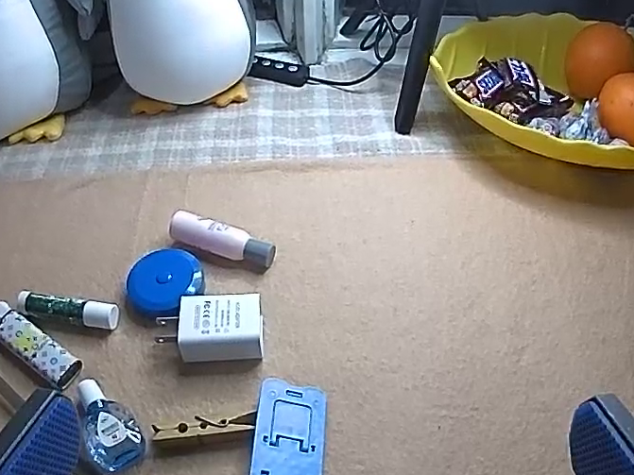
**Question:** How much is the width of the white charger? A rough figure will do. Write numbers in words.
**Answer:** Five centimetres

